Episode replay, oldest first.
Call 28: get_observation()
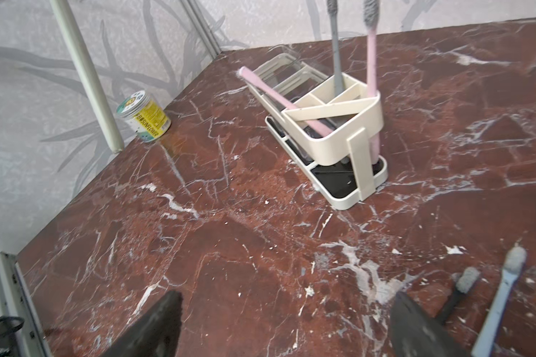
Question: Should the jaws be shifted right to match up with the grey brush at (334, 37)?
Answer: Yes

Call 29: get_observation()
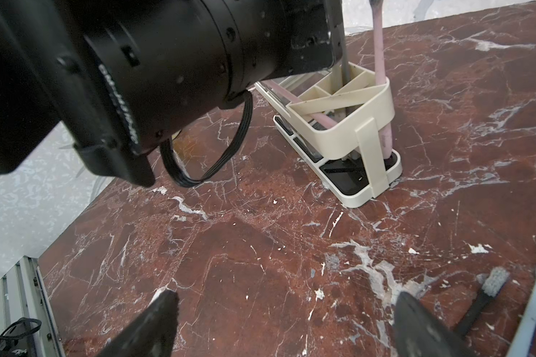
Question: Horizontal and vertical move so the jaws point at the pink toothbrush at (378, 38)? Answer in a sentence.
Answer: Aiming the tool tip at the pink toothbrush at (378, 38) without moving forward requires 0.071 metres to the right and 0.084 metres up.

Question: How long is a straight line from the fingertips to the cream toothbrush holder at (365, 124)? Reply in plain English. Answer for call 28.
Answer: Distance from the fingertips to the cream toothbrush holder at (365, 124): 0.175 metres.

